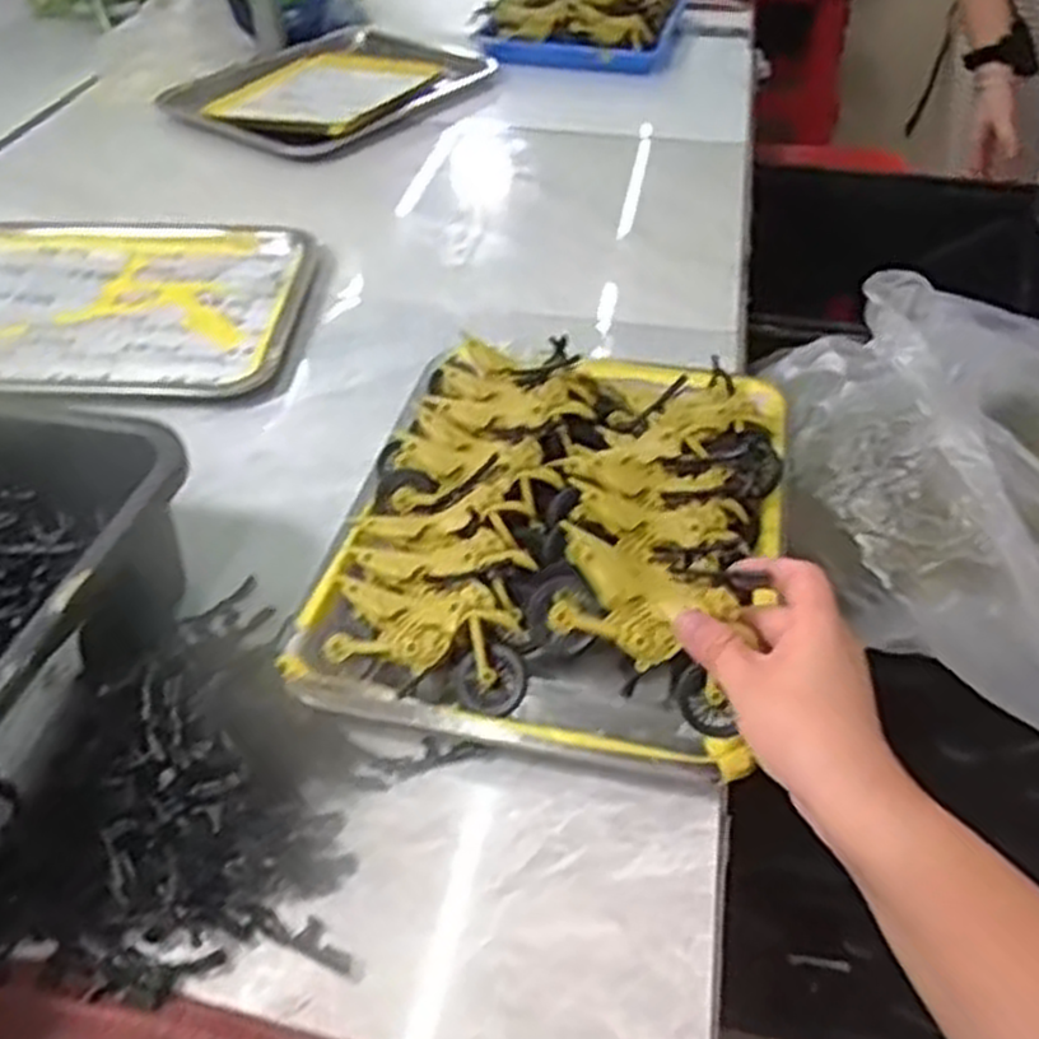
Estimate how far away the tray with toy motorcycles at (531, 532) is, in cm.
60.6
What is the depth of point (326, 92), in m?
1.219
